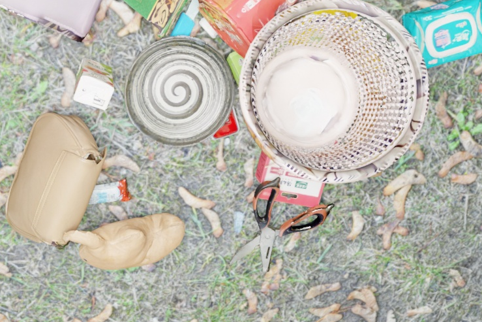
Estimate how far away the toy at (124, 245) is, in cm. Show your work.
Edges: (78, 254), (185, 232)
Physical span parallel to the image plane ≈ 17.5 cm
Span in pixels = √((185 − 78)² + (254 − 232)²) = 109 px
Focal length ≈ 600 px
Distance from the camera = focal length × physical span / span in pixels = 600 × 17.5 / 109 = 96.3 cm
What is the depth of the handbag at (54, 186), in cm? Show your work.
Edges: (78, 117), (32, 240)
Physical span parallel to the image plane ≈ 20.8 cm
Span in pixels = √((78 − 32)² + (240 − 117)²) = 131 px
Distance from the camera = focal length × physical span / span in pixels = 600 × 20.8 / 131 = 95.3 cm
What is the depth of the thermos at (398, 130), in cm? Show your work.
Edges: (419, 80), (363, 180)
Physical span parallel to the image plane ≈ 19.1 cm
Span in pixels = √((419 − 363)² + (180 − 80)²) = 115 px
Distance from the camera = focal length × physical span / span in pixels = 600 × 19.1 / 115 = 99.7 cm
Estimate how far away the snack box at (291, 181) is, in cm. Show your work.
Edges: (256, 169), (320, 202)
Physical span parallel to the image plane ≈ 12.2 cm
Span in pixels = √((320 − 256)² + (202 − 169)²) = 72 px
Distance from the camera = focal length × physical span / span in pixels = 600 × 12.2 / 72 = 101.7 cm
